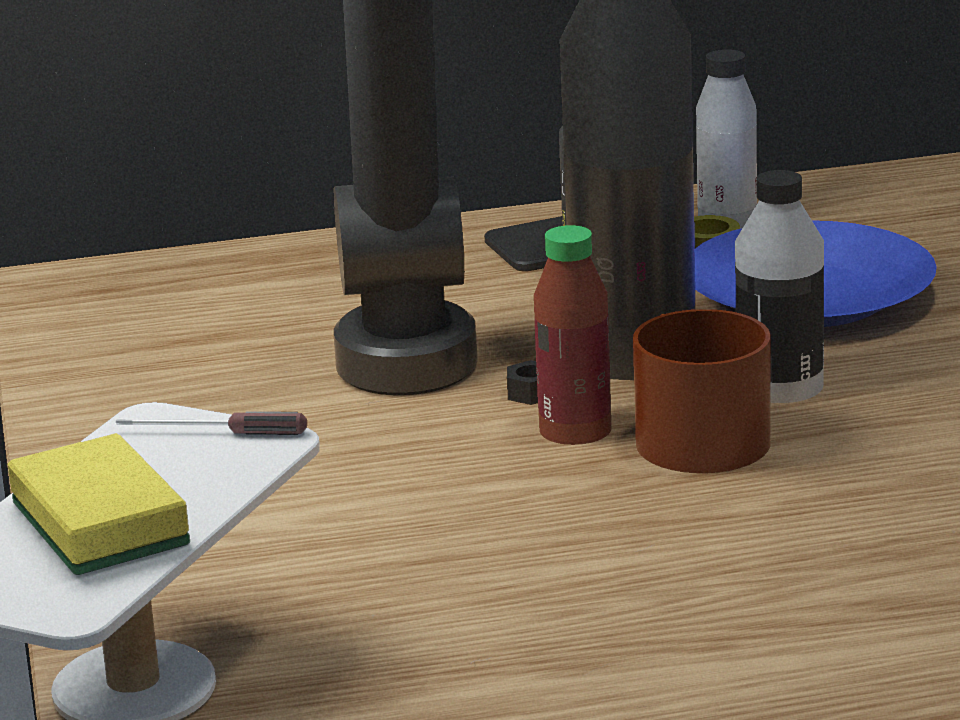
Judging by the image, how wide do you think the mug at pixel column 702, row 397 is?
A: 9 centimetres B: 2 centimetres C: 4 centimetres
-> A
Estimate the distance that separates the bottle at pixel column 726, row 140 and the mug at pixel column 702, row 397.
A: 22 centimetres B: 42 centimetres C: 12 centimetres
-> B
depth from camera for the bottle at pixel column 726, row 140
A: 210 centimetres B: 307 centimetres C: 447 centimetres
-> A
